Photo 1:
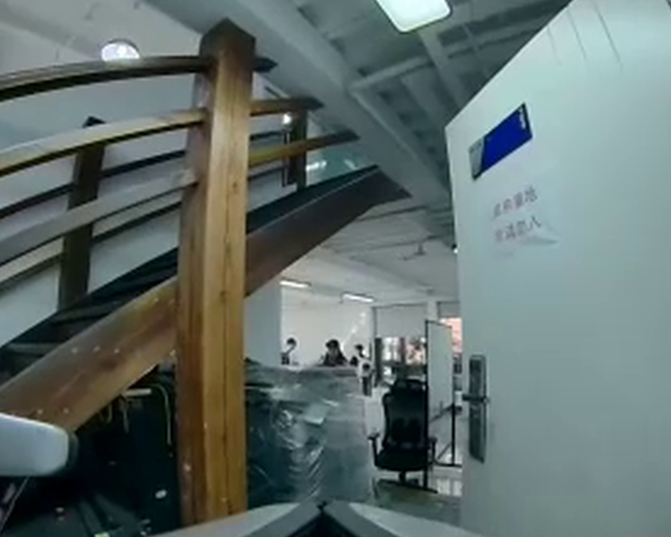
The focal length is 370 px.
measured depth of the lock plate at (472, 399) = 108.3 cm
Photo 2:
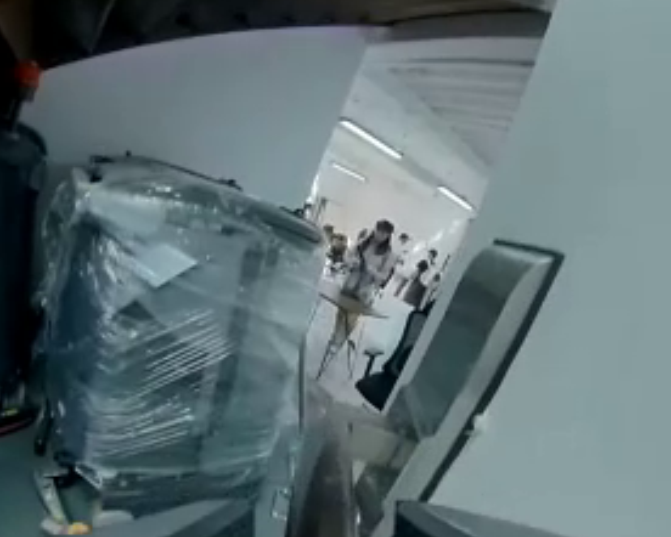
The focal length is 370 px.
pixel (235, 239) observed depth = 85.4 cm
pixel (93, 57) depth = 144.4 cm
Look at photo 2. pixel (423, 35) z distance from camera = 214.5 cm
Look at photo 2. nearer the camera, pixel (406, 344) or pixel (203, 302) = Pixel (203, 302)
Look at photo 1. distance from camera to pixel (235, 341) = 103.9 cm
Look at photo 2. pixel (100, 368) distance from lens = 75.8 cm
